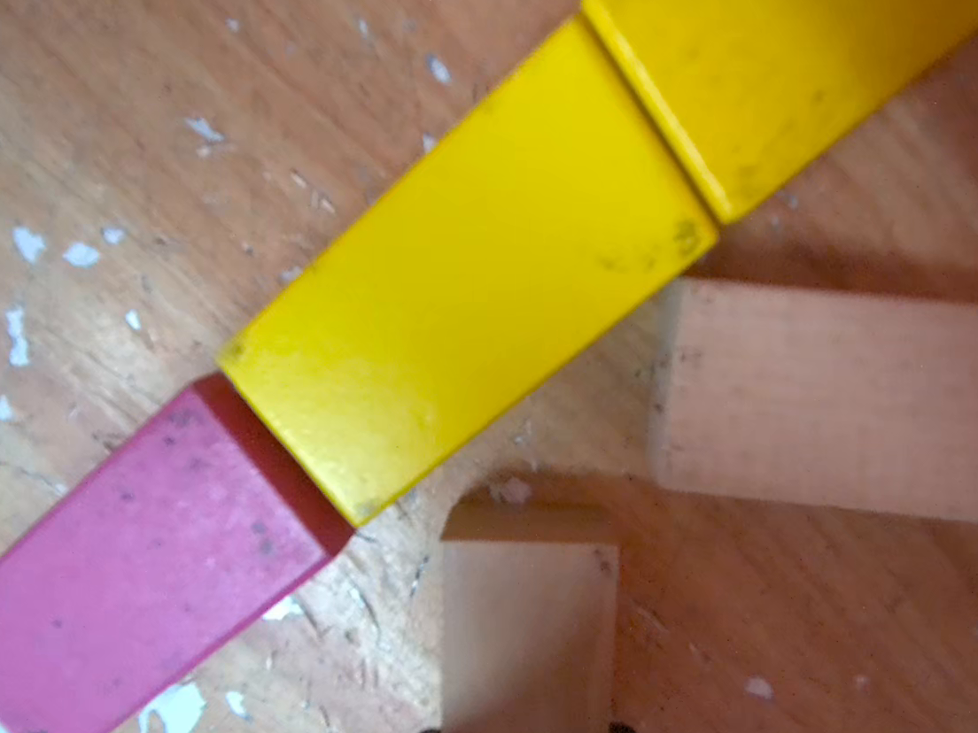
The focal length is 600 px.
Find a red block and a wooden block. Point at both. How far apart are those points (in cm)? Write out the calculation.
Red block: pixel (198, 527), depth ≈ 7.9 cm
Wooden block: pixel (529, 559), depth ≈ 7.9 cm
Offset across the image ≈ 4.4 cm
Depth offset = 7.9 - 7.9 = 0.0 cm
Straight-line distance = sqrt(offset across the image^2 + depth offset^2) = sqrt(4.4^2 + 0.0^2) = 4.4 cm
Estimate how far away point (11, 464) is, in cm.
9.7
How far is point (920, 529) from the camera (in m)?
0.088
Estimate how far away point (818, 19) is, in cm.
6.2
